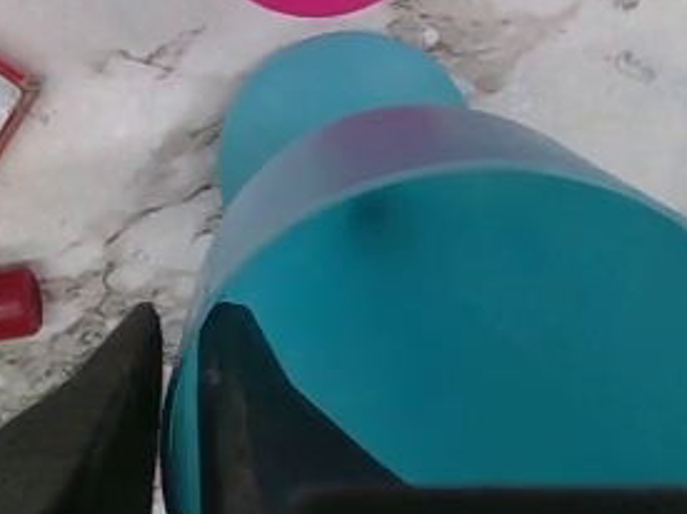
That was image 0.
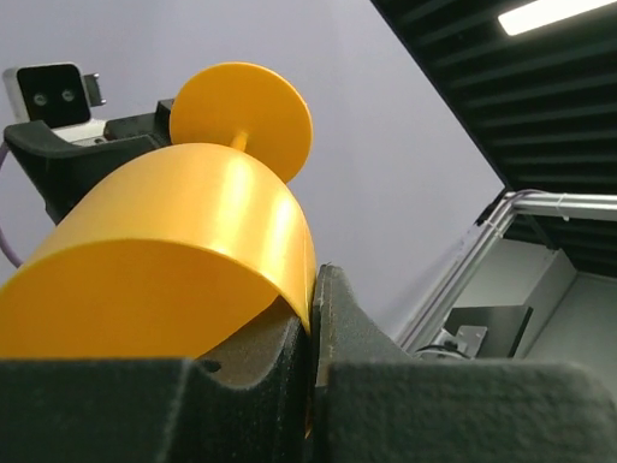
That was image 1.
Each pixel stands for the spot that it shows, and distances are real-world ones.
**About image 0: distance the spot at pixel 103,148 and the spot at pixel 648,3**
16.3 centimetres

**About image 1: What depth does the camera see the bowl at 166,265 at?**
10.7 centimetres

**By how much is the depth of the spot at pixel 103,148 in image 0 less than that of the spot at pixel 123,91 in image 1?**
39.3 centimetres

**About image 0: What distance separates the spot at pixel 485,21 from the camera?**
28.6 centimetres

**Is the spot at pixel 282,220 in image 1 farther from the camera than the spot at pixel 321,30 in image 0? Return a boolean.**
false

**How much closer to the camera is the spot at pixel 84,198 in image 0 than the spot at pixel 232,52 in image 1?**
43.0 centimetres

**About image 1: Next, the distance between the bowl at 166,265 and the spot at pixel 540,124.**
315.3 centimetres

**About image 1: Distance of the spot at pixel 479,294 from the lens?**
368.6 centimetres

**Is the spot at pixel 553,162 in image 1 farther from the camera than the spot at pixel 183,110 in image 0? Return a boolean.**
true

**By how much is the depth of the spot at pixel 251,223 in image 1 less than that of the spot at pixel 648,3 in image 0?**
16.9 centimetres

